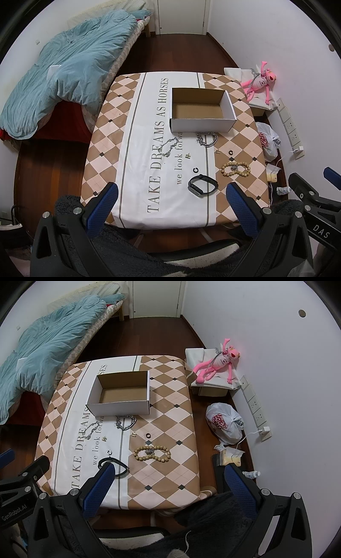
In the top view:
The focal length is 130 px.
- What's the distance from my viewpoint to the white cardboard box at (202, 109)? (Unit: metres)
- 0.421 m, roughly.
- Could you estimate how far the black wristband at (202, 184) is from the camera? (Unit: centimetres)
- About 32.4 cm.
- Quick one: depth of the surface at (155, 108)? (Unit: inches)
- About 16.9 in from the camera.
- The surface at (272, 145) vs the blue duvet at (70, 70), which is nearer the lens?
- The nearer one is the blue duvet at (70, 70).
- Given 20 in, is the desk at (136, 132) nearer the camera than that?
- Yes
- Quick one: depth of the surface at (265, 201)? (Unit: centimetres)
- It's 29.0 cm away.
